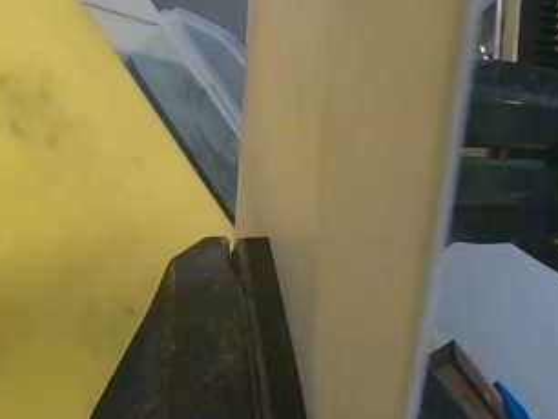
Operator: How far off is pixel column 31, row 164 from whoever took this picture?
Robot: Along the camera's viewing axis, pixel column 31, row 164 is 28.8 centimeters out.
Operator: How far off is pixel column 267, row 370 from whoever took this picture?
Robot: Along the camera's viewing axis, pixel column 267, row 370 is 6.3 centimeters out.
Operator: How far off is pixel column 50, row 195 from whoever took this picture?
Robot: Along the camera's viewing axis, pixel column 50, row 195 is 28.7 centimeters out.
Operator: How far off is pixel column 117, row 412 from whoever took this picture?
Robot: Along the camera's viewing axis, pixel column 117, row 412 is 6.3 centimeters out.
Operator: How far off is pixel column 20, row 57 from whoever took this picture?
Robot: Along the camera's viewing axis, pixel column 20, row 57 is 33.5 centimeters out.
